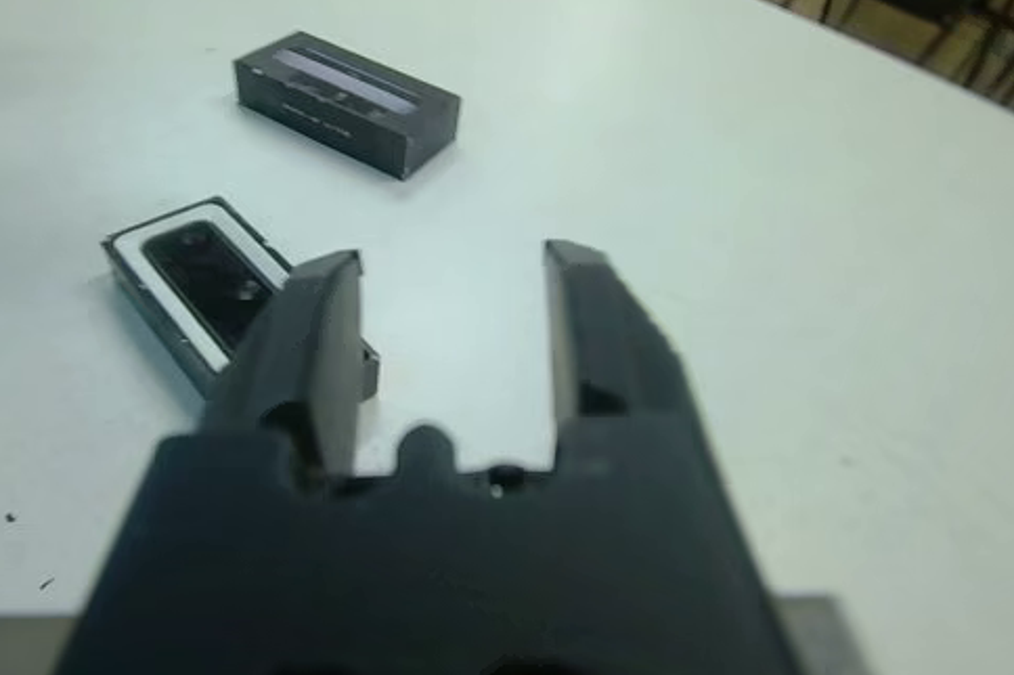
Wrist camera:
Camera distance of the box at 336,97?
Relative to the camera, the box at 336,97 sits at a depth of 312 millimeters.
